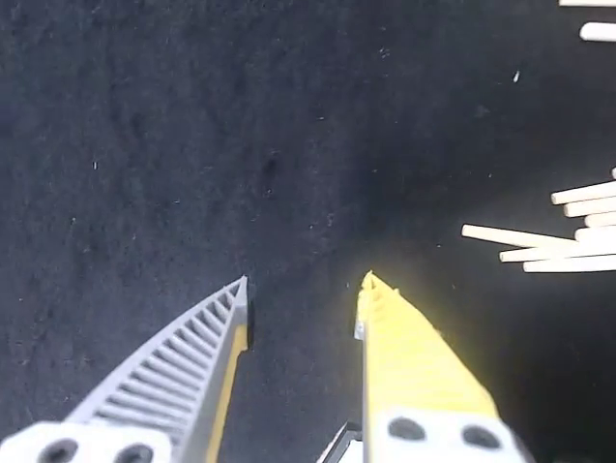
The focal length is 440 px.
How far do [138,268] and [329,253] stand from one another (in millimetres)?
86

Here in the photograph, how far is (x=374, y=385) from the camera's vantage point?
0.090m

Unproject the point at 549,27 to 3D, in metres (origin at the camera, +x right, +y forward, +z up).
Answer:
(0.089, 0.163, 0.075)

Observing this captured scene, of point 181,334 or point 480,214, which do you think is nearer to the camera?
point 181,334

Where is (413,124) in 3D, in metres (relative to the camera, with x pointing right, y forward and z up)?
(0.041, 0.174, 0.042)

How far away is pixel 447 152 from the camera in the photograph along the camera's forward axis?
6.83 inches

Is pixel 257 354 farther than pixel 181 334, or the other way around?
pixel 257 354

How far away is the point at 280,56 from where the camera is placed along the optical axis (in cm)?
17.6

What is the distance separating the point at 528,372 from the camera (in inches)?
7.12

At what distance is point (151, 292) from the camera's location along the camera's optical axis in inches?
7.74

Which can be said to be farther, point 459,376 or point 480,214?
point 480,214

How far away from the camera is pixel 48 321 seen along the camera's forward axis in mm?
205

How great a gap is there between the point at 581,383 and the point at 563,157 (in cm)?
9.0

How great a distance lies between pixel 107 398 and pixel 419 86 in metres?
0.148

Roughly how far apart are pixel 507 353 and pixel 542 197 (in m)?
0.063

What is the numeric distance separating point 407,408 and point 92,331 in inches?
6.65

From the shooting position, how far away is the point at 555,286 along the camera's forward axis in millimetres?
175

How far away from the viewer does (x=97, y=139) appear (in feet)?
0.625

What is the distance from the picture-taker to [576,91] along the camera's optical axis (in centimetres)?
16.5

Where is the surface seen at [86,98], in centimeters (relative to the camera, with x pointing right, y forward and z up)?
(-9.6, 18.9, 5.8)

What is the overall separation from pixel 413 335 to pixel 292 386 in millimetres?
104
